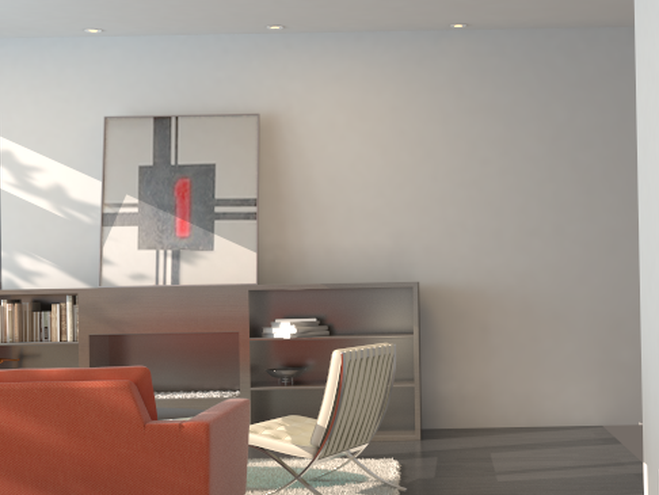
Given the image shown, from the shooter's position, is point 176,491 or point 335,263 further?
point 335,263

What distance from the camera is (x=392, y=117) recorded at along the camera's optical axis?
375 inches

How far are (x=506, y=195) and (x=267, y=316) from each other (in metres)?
2.09

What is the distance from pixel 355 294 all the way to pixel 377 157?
1103mm

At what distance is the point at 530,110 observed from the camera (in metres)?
9.42

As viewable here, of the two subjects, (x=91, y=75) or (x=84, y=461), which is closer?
(x=84, y=461)

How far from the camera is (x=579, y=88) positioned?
370 inches

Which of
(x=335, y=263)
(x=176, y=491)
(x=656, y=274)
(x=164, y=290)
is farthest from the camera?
(x=335, y=263)

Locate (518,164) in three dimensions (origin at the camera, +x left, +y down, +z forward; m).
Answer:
(-1.49, -0.65, 9.42)

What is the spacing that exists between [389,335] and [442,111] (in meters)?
1.90

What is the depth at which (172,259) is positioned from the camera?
932 centimetres

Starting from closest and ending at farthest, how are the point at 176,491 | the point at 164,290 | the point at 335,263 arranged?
the point at 176,491
the point at 164,290
the point at 335,263

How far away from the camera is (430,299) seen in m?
9.46

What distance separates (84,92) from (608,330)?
14.9 ft

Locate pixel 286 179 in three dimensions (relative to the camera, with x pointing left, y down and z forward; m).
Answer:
(0.33, -0.53, 9.59)

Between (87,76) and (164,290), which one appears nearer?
(164,290)

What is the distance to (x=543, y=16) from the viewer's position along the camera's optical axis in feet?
29.6

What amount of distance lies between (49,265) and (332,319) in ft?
7.52

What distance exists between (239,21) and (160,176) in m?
1.34

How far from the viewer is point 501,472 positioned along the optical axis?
7.17 m

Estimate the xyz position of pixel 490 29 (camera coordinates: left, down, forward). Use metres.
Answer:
(-1.27, -1.72, 9.46)

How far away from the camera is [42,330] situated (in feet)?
30.1

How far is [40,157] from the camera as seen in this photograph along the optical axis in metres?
9.78
